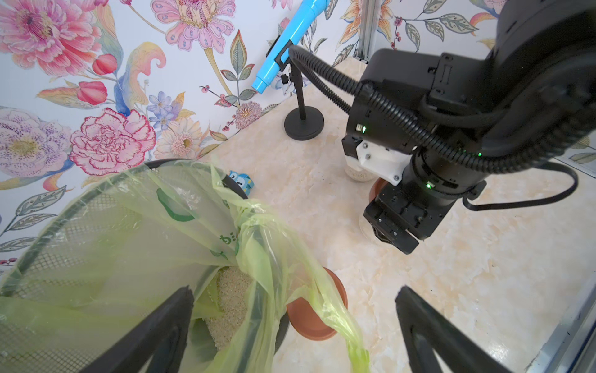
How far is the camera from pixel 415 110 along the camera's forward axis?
5.82 inches

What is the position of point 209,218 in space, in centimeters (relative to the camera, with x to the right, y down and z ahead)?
(-11.3, 4.5, 27.3)

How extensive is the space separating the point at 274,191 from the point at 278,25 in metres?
0.378

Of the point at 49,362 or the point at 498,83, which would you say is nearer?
the point at 498,83

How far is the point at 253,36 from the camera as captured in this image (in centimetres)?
48.7

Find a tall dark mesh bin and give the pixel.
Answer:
[80,201]

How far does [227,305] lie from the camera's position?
371 mm

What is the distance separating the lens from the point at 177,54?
0.416 metres

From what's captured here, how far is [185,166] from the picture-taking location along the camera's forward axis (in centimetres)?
22.2

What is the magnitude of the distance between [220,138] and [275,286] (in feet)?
1.692

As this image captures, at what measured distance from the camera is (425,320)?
77 millimetres

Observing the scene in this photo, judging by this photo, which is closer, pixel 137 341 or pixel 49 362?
pixel 137 341

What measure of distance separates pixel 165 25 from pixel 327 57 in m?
0.455

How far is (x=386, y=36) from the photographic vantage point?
662mm

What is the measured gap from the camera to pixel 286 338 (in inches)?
13.90

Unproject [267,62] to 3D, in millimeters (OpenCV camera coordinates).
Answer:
(-54, -214, 403)

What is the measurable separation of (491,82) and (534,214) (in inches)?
17.17
